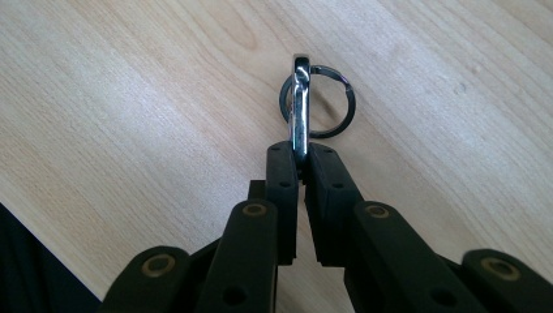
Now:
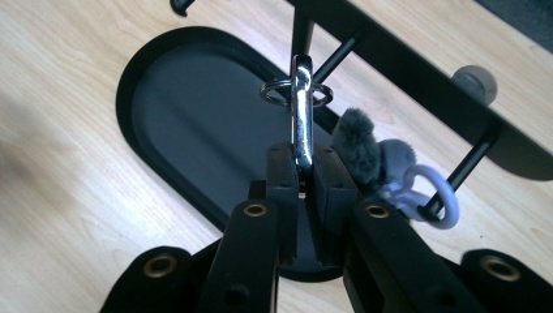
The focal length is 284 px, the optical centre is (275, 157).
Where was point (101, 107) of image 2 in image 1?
out of view
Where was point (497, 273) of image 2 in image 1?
on the gripper
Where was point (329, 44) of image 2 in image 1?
out of view
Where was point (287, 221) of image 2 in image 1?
on the gripper
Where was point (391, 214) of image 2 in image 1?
on the gripper
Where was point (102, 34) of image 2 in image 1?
out of view
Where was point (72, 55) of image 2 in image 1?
out of view
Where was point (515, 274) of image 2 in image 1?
on the gripper
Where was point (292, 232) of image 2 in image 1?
on the gripper
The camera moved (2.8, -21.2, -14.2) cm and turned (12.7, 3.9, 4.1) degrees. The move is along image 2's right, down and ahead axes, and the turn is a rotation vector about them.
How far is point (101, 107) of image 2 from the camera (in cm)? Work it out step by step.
In image 1: out of view, so can't triangulate
Estimated depth: about 30.6 cm
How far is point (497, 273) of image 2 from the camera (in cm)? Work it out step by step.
In image 1: it moves with the camera, so can't triangulate
Estimated depth: about 5.7 cm
